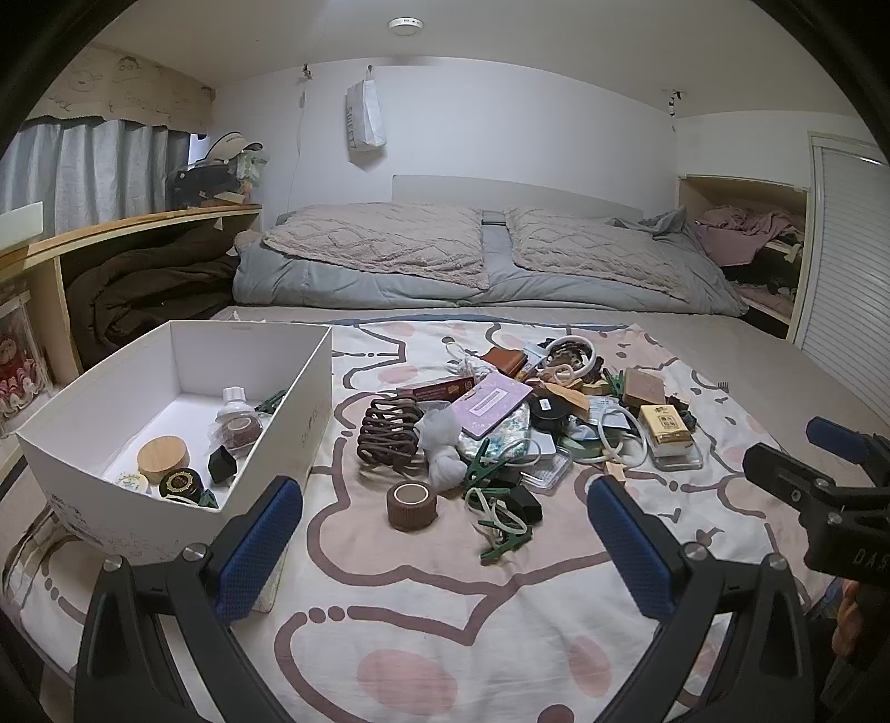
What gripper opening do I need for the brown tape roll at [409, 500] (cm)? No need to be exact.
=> 4 centimeters.
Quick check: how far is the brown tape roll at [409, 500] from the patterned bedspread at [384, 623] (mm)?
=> 109 millimeters.
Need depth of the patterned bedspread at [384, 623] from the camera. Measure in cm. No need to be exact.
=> 19 centimeters.
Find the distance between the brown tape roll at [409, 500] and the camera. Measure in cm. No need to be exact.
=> 27 centimeters.
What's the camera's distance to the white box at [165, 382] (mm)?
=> 371 millimeters.
